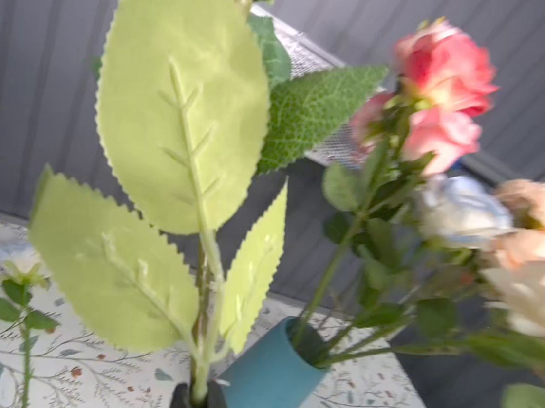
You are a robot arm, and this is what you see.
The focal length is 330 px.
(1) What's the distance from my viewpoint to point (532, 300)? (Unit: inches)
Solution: 9.6
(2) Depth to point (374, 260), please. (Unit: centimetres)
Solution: 35.3
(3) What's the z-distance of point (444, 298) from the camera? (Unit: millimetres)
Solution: 354
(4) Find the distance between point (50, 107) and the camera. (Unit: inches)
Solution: 18.2
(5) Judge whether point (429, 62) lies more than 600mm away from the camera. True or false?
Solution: False
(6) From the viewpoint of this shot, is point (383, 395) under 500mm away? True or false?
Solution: False
